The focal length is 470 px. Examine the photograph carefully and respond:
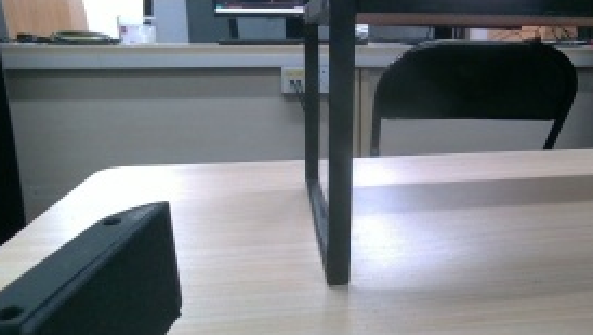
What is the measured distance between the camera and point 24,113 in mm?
1466

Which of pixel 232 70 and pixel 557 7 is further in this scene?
pixel 232 70

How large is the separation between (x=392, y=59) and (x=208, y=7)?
3.675 ft

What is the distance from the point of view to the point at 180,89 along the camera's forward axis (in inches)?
59.07

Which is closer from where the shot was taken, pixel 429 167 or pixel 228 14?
pixel 429 167

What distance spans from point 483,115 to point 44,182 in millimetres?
1289

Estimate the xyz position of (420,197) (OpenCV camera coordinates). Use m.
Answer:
(0.111, 0.027, 0.408)

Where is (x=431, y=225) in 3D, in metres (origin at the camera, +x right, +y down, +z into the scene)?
(0.101, 0.044, 0.342)

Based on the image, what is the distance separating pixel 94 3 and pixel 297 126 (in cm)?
263.9

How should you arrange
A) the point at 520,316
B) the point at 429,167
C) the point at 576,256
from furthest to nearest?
the point at 429,167 → the point at 576,256 → the point at 520,316

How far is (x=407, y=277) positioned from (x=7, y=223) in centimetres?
118.7

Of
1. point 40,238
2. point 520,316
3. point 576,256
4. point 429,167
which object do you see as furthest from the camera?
point 429,167

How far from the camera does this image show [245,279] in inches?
10.67

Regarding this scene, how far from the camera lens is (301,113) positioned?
1.562m

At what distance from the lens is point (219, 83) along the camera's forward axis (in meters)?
1.510

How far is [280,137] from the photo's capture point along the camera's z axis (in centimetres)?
157.0

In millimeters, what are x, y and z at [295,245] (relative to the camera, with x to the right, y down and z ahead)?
(0, 52, 316)

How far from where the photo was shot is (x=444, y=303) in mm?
233

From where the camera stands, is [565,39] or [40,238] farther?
[565,39]

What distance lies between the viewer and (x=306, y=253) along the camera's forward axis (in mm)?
303

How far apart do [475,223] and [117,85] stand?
52.70 inches

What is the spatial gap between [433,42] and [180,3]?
5.450 feet

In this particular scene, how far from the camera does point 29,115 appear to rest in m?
1.468
